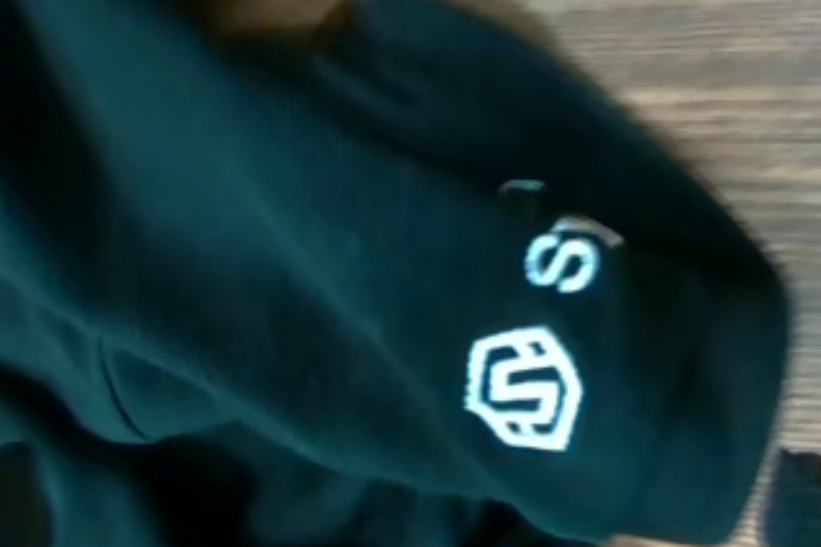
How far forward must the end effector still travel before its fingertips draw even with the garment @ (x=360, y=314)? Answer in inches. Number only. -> 1.2
